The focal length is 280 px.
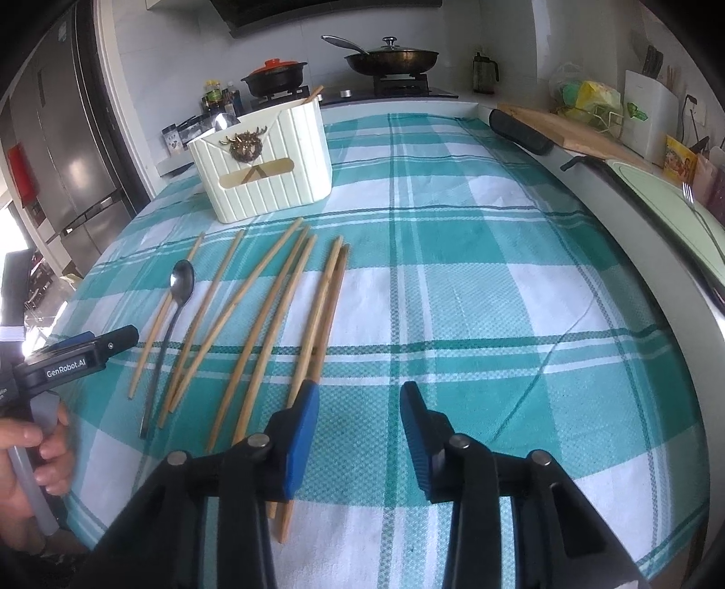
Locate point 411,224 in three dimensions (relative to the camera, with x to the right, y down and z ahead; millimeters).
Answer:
(52, -88, 261)

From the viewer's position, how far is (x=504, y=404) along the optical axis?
13.7 cm

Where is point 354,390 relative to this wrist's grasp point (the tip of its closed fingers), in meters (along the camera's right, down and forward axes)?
(-0.004, 0.009, 0.030)

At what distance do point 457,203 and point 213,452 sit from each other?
0.317 meters

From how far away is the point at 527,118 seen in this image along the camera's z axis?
328 millimetres

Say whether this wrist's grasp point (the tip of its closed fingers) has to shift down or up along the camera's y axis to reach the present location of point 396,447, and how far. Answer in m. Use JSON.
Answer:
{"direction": "down", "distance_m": 0.034}

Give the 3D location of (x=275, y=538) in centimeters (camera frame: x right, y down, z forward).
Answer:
(-4.3, 11.6, 10.4)

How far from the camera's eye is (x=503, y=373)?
15.0 centimetres

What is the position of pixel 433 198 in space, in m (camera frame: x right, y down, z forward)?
(0.085, -0.130, 0.288)

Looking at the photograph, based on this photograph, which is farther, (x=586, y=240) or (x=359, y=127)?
(x=359, y=127)

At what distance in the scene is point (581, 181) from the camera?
232mm

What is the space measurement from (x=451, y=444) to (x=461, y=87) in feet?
4.436

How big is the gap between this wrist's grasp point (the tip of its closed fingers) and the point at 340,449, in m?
0.039

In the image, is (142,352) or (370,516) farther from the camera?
(142,352)

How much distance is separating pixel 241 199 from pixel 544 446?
0.378 m

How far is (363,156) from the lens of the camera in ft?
1.346

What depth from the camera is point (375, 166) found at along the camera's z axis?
37.0cm

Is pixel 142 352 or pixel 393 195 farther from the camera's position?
pixel 393 195

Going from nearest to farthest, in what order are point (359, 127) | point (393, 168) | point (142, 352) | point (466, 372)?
1. point (466, 372)
2. point (142, 352)
3. point (393, 168)
4. point (359, 127)

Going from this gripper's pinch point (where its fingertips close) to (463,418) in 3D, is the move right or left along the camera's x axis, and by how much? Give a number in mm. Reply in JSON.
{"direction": "right", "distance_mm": 57}

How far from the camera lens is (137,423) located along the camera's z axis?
0.153m

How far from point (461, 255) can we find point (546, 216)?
0.140 metres

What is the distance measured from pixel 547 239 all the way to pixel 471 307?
0.133 metres

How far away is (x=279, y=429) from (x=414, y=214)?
252 mm

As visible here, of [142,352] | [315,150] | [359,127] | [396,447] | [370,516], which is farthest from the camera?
[359,127]

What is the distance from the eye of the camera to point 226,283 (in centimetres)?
24.3

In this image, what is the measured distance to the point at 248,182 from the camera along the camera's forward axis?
0.287 metres
